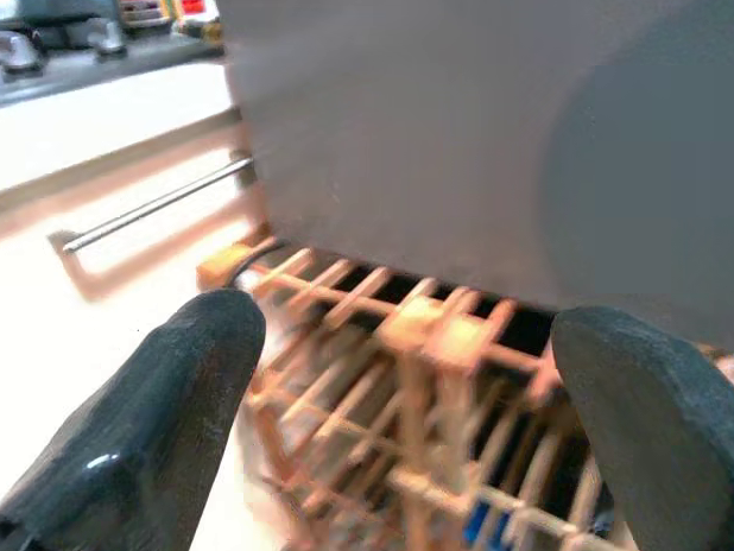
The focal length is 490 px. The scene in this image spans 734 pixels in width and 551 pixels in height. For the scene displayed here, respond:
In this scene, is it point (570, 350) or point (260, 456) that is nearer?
point (570, 350)

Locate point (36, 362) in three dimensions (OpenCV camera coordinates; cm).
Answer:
(-23.8, 6.3, 34.5)

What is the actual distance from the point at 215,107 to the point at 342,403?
31.9 centimetres

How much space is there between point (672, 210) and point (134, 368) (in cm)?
28.4

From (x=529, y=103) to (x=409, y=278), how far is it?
17.5 cm

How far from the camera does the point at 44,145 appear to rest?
0.311 meters

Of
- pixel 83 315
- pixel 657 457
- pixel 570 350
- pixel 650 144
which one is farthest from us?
pixel 83 315

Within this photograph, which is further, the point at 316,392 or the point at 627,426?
the point at 316,392

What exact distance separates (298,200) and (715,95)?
0.293 metres

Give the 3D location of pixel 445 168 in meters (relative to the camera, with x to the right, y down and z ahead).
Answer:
(0.053, -0.071, 0.321)

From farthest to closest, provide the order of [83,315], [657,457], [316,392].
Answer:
1. [316,392]
2. [83,315]
3. [657,457]

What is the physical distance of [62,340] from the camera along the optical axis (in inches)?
14.03

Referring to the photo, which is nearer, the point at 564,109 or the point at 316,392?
the point at 564,109

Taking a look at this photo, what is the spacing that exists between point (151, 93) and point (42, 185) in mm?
107

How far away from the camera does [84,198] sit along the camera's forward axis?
348 mm

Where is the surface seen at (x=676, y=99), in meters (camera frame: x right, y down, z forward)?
(0.151, -0.086, 0.232)

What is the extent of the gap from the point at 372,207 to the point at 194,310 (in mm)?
299

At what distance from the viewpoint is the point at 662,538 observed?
0.068 m

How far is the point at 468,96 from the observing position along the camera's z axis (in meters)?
0.286

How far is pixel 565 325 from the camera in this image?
0.097 m

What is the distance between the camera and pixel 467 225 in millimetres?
337

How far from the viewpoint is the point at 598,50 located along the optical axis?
0.780 feet

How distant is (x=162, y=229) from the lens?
0.407 meters
